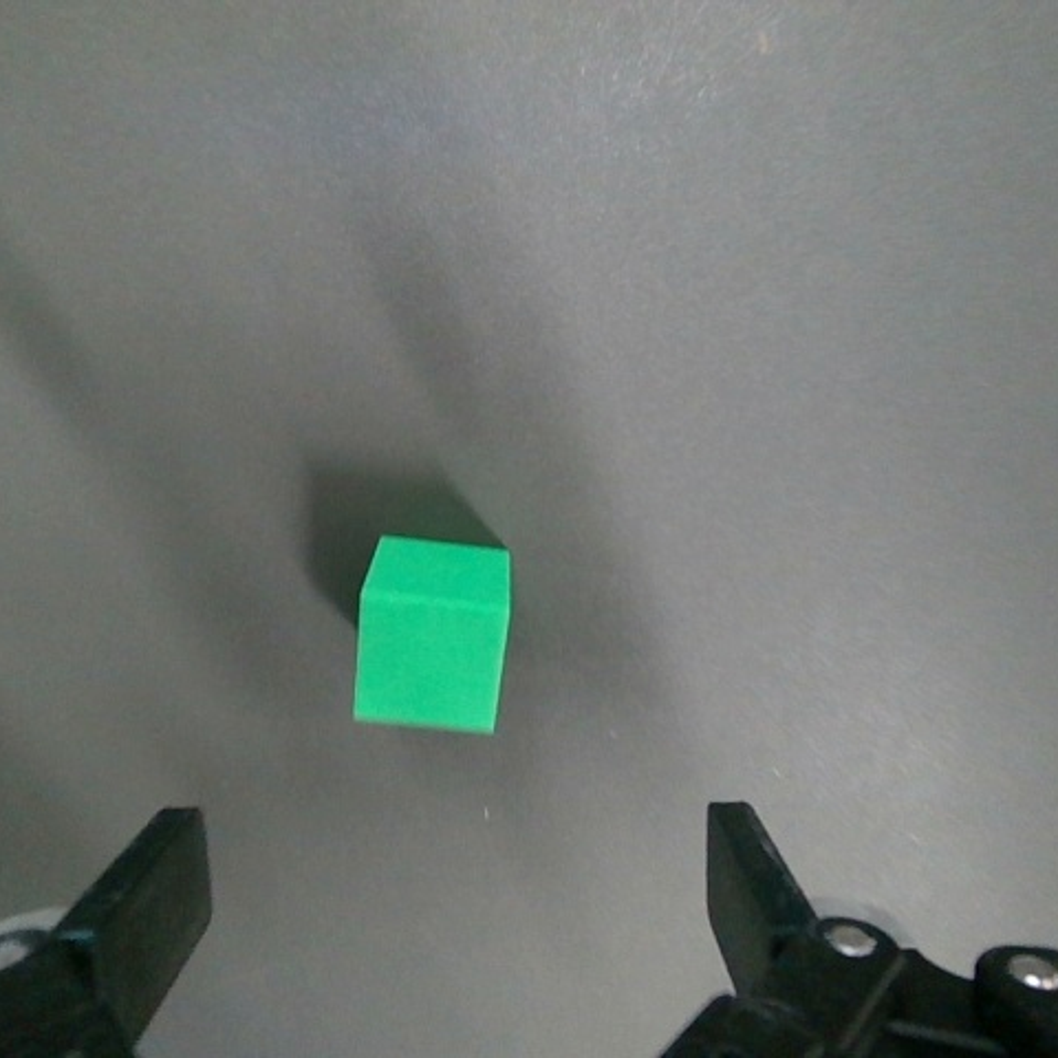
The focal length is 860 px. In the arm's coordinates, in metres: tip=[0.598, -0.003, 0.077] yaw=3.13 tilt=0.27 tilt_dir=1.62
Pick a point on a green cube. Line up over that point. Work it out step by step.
Green cube: pixel (435, 631)
Where the gripper would land: (467, 724)
Error right in the image ≈ -0.007 m
Error up in the image ≈ 0.026 m
Image right, in the arm's axes = (cos(yaw), sin(yaw)) = (cos(3.13), sin(3.13)) = (-1.000, 0.012)
Image up, in the arm's axes = (-sin(yaw), cos(yaw)) = (-0.012, -1.000)
Move = error right × image right + error up × image up = -0.007 × (-1.000, 0.012) + 0.026 × (-0.012, -1.000) = (0.007, -0.026) m
New position = tip + move = (0.598, -0.003) + (0.007, -0.026) = (0.605, -0.029) m
Length of the move = √(0.007² + (-0.026)²) = 0.027 m
Lined up before moving (within 0.02 m)? 0.027 ≥ 0.02, so no
